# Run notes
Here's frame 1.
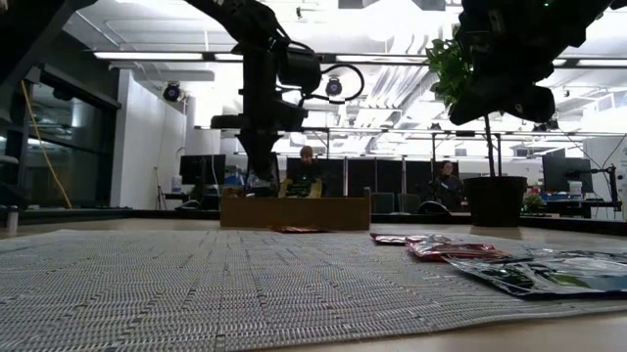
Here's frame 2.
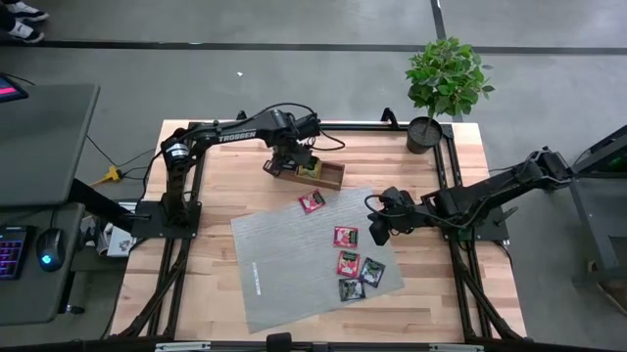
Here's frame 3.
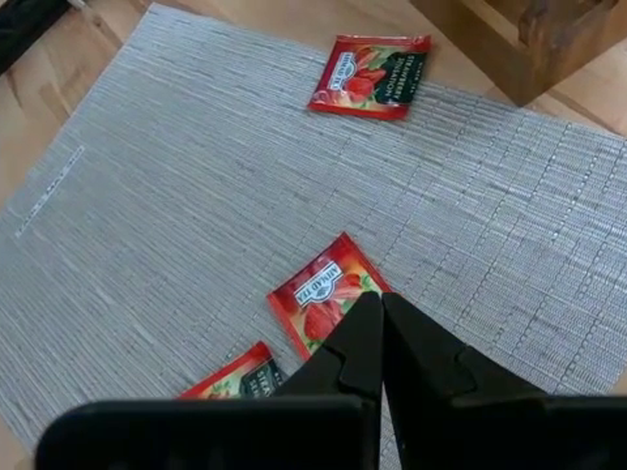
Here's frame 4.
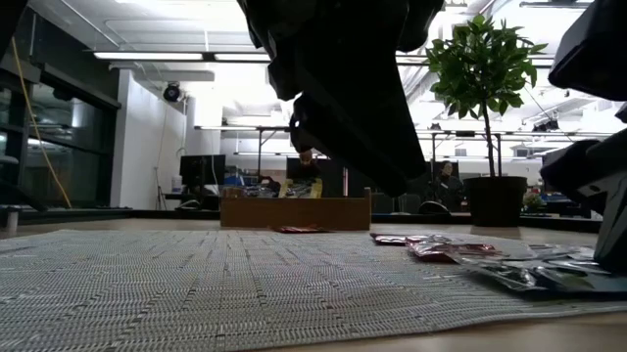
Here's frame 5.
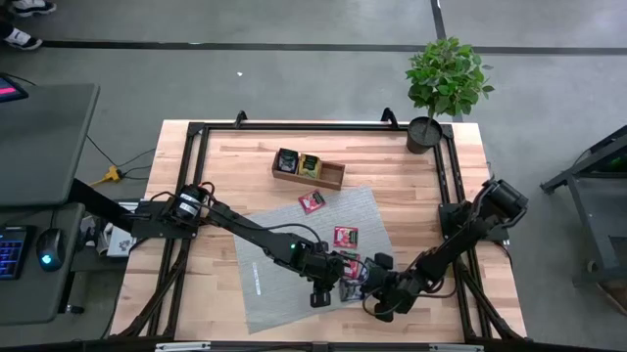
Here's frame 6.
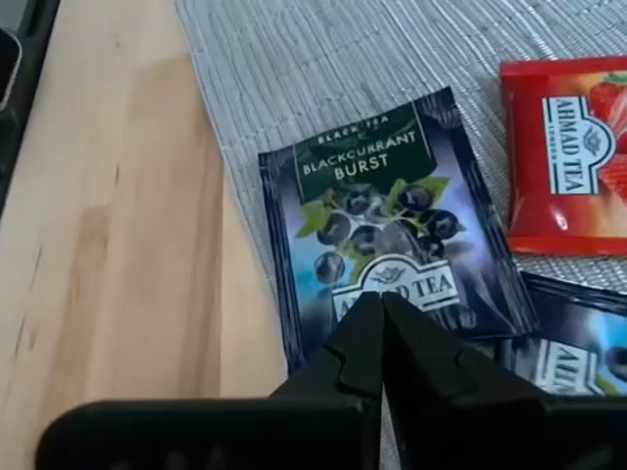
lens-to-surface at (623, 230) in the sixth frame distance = 0.10 metres
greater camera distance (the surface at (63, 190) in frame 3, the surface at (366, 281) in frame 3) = the surface at (63, 190) in frame 3
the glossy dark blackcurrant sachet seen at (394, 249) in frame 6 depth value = 0.11 metres
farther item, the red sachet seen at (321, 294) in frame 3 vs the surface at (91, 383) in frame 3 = the surface at (91, 383) in frame 3
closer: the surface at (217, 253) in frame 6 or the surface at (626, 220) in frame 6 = the surface at (626, 220) in frame 6
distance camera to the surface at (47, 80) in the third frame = 0.47 metres
